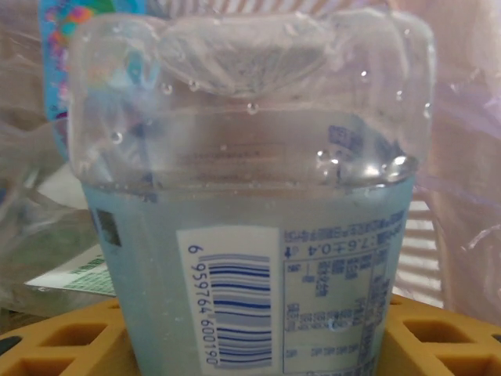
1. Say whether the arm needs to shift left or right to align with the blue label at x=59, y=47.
left
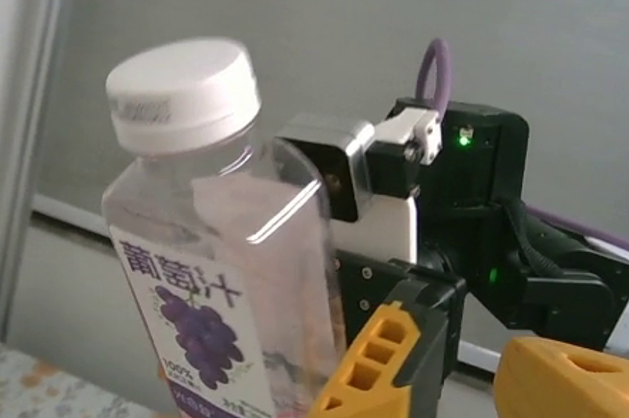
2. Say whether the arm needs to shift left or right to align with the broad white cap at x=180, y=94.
left
